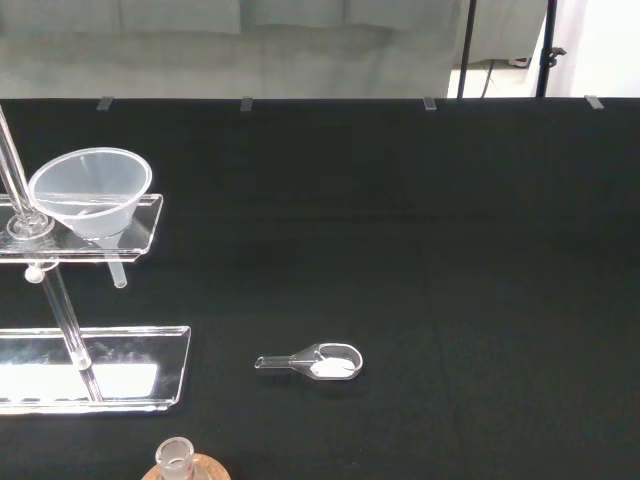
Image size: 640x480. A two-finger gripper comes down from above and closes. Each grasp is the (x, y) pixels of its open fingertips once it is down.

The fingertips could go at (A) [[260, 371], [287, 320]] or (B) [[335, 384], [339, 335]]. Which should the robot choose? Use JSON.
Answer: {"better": "B", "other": "misses"}

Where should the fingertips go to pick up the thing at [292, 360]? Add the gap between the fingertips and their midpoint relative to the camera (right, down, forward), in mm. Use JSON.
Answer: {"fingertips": [[324, 387], [343, 333]], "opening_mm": 71, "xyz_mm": [12, 119, 613]}

